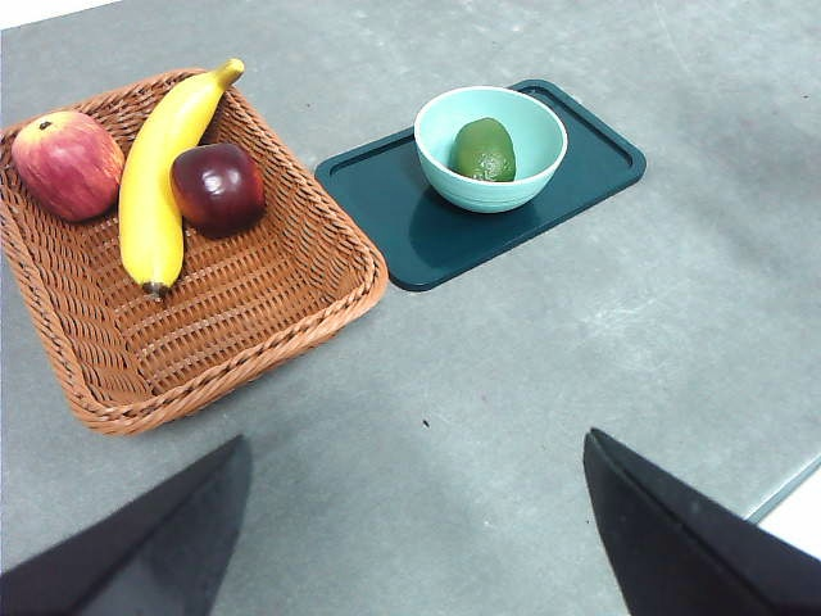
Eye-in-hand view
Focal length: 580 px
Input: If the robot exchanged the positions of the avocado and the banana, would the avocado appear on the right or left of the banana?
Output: left
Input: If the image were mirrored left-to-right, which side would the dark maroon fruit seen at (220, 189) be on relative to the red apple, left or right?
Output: left
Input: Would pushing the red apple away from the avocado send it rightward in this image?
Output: no
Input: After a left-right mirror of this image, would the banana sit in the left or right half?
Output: right
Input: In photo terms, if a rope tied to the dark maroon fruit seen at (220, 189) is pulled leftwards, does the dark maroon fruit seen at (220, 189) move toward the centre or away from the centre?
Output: away from the centre
